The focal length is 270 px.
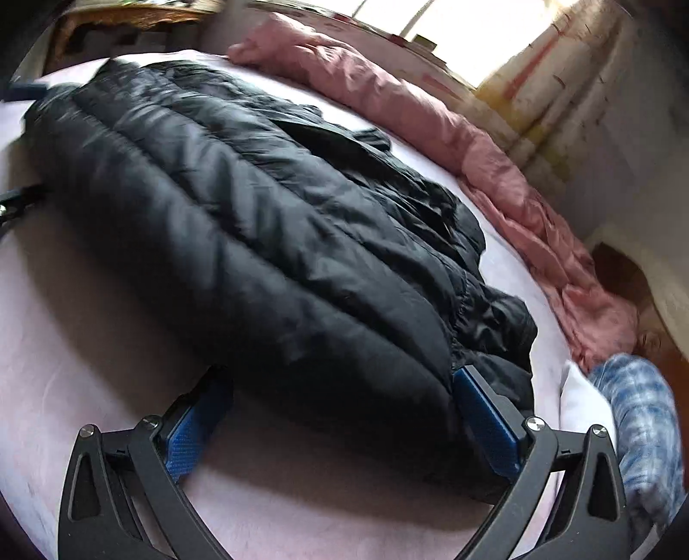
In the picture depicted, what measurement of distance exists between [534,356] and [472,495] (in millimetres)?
253

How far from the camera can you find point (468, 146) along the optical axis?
71.7 cm

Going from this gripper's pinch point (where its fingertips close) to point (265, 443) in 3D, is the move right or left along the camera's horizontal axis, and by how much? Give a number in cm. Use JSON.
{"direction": "left", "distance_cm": 3.4}

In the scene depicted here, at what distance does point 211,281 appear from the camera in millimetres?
81

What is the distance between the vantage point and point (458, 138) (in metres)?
0.734

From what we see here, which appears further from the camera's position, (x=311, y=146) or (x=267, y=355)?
(x=311, y=146)

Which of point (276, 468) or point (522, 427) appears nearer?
point (522, 427)

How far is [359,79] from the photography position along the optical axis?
0.655 metres

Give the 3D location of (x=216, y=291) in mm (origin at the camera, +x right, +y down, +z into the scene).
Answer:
(-42, 0, 81)

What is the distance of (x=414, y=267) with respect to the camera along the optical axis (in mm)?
138

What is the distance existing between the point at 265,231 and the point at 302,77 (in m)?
0.892

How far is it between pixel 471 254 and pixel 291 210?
20.5 centimetres

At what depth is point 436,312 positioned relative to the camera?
5.11 inches

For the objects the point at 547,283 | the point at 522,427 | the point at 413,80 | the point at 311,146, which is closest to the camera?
the point at 522,427

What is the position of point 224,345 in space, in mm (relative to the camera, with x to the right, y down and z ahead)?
(-40, 18, 82)

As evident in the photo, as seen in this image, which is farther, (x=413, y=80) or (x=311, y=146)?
(x=413, y=80)

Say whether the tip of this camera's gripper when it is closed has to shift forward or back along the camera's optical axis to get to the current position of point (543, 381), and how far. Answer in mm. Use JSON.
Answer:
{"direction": "forward", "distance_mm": 130}

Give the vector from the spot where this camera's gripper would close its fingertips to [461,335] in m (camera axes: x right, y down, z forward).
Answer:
(0.069, -0.011, 0.015)

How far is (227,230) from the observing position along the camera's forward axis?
0.092m

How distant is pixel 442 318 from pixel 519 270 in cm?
50.1

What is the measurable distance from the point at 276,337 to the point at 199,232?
4.8 centimetres

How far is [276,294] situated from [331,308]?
0.020m

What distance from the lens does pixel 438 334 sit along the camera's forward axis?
11.9 centimetres

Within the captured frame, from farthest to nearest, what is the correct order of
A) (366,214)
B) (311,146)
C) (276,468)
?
(311,146), (366,214), (276,468)

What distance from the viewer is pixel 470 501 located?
0.112 m

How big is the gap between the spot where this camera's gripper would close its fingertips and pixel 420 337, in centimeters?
4.2

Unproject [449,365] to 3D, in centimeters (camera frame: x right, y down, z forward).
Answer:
(4.9, 3.4, 11.2)
